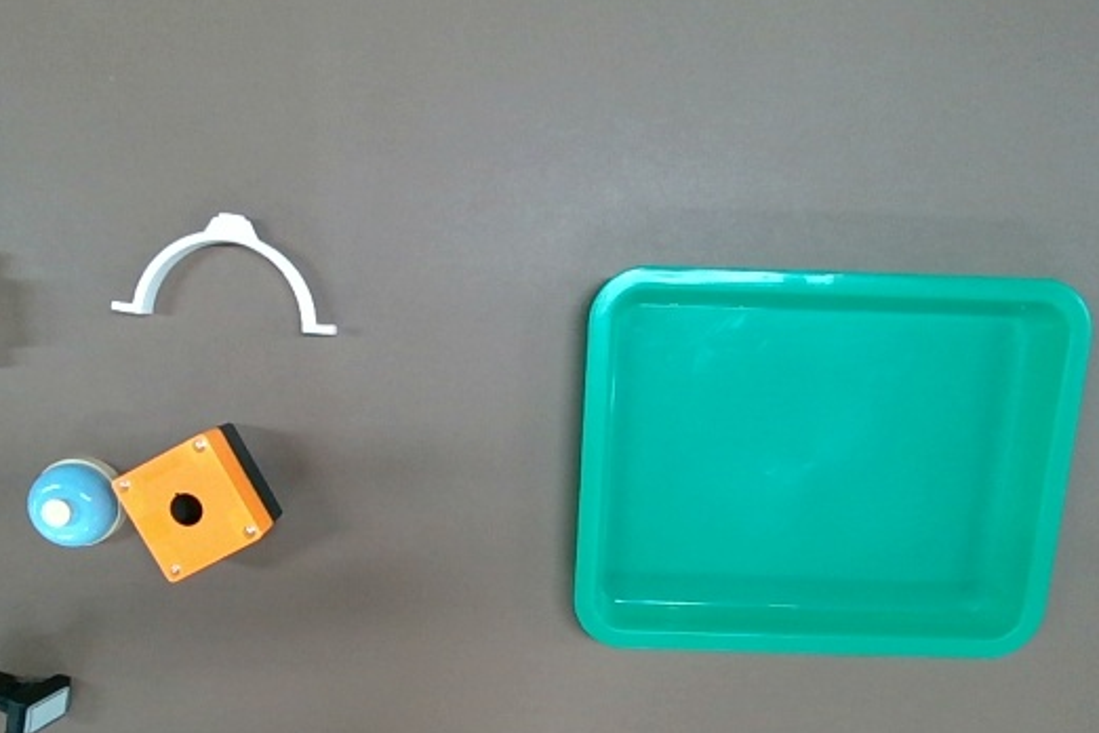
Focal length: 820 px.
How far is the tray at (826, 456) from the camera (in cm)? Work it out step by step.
Real span ≈ 32.7 cm
Opposite edges: (582, 456), (1066, 469)
Apparent span = √((1066 - 582)² + (469 - 456)²) = 484 px
Depth = focal length · real span / apparent span = 820 · 32.7 / 484 = 55.4 cm
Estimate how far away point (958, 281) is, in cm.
52.9
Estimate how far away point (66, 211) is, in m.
0.55
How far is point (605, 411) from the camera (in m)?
0.55
